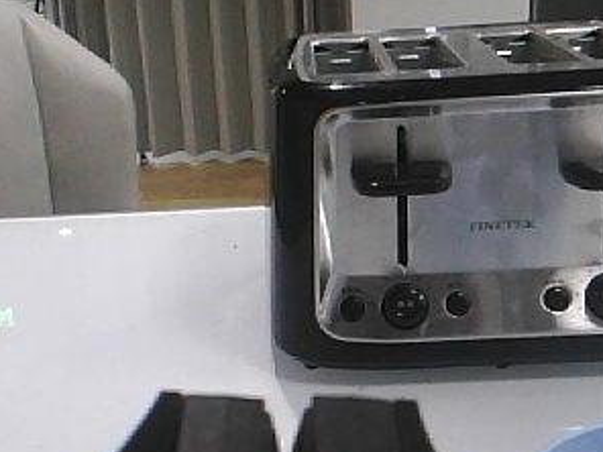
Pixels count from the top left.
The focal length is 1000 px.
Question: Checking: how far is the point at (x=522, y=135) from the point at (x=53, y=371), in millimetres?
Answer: approx 316 millimetres

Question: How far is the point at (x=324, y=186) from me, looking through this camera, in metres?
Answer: 0.552 metres from the camera.

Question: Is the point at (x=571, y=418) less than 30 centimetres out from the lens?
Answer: no

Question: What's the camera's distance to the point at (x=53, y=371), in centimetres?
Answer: It's about 61.8 centimetres away.

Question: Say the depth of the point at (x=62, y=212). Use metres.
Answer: Maybe 1.682 metres.

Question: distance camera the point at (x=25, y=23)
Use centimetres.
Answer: 162.6 centimetres from the camera.

